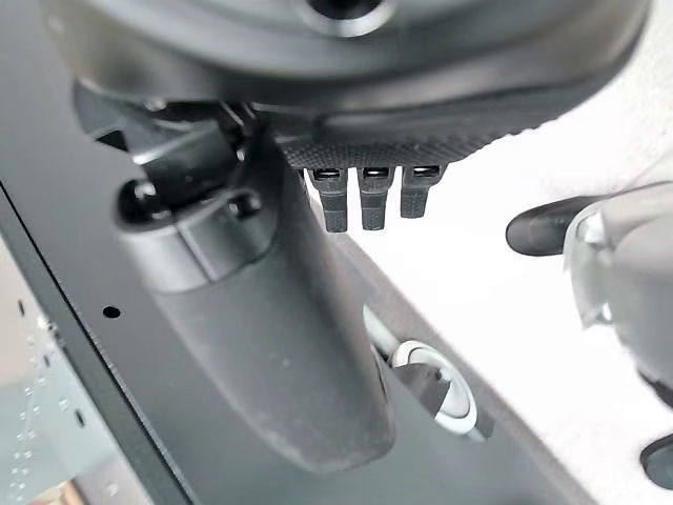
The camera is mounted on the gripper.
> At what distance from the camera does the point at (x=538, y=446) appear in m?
Somewhere near 0.465 m.
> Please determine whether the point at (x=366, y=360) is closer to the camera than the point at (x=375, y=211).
Yes.
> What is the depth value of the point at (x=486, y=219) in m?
I'd estimate 0.468 m.
